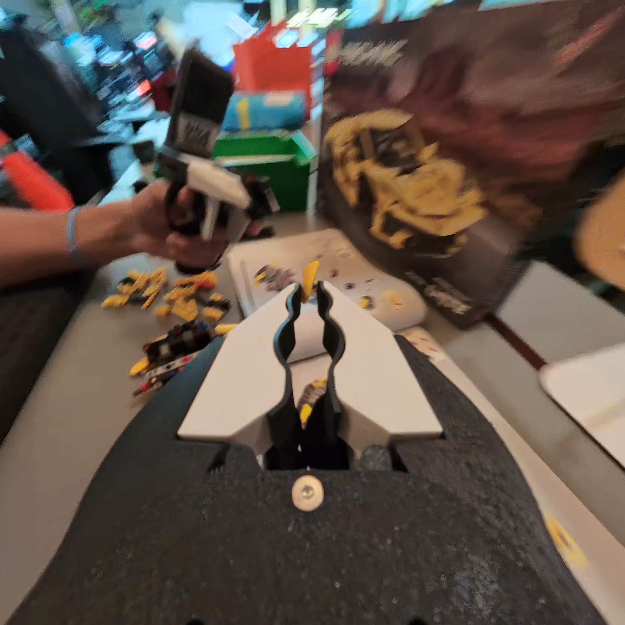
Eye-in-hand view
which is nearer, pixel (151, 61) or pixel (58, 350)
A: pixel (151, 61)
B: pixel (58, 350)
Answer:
B
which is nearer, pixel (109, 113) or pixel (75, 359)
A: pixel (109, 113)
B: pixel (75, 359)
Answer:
B
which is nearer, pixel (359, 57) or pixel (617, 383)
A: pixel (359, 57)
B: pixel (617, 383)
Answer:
B
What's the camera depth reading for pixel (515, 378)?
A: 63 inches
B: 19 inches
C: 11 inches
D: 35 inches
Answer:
C
